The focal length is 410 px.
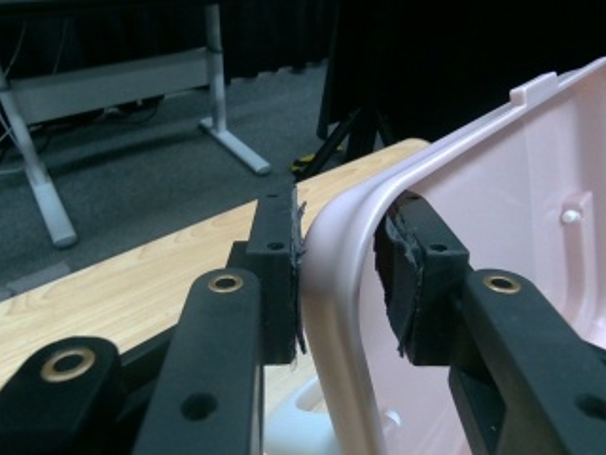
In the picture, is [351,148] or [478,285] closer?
[478,285]

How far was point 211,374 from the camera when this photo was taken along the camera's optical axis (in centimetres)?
5.5

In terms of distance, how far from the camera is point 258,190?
1621 millimetres

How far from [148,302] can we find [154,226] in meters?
1.107

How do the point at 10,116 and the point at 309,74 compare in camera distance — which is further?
the point at 309,74

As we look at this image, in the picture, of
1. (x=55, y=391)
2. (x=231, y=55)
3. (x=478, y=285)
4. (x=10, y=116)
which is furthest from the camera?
(x=231, y=55)

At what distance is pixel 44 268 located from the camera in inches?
49.49

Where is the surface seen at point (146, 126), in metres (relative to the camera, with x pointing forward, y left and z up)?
(1.938, 0.734, 0.476)

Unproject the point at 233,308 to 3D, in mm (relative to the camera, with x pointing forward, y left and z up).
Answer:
(69, 12, -13)

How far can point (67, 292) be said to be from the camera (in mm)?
390

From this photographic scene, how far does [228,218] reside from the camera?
0.491 metres

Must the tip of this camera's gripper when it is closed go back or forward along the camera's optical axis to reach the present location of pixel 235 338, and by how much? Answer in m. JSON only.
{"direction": "back", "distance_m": 0.052}

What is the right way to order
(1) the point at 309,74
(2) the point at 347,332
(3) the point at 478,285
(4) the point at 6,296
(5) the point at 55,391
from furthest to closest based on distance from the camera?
(1) the point at 309,74, (4) the point at 6,296, (2) the point at 347,332, (3) the point at 478,285, (5) the point at 55,391

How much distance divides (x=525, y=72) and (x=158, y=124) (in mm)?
1565

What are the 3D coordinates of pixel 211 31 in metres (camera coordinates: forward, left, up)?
(1.545, 0.345, 0.737)

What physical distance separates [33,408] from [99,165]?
1.829 m

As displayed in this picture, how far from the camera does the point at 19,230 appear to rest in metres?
1.368

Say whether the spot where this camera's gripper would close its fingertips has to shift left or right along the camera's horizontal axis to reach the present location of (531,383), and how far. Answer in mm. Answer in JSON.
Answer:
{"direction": "right", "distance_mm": 19}

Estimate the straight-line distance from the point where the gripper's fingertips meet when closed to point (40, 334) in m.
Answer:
0.350

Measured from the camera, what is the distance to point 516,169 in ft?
0.678

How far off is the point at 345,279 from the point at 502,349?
39 mm

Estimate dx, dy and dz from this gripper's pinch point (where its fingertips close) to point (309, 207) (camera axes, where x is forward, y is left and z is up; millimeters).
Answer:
(406, 3, 33)

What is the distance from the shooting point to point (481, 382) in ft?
0.247

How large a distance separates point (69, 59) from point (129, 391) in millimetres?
2053

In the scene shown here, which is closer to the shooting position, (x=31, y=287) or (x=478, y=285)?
(x=478, y=285)

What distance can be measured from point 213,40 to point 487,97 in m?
1.023

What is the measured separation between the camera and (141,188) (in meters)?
1.581
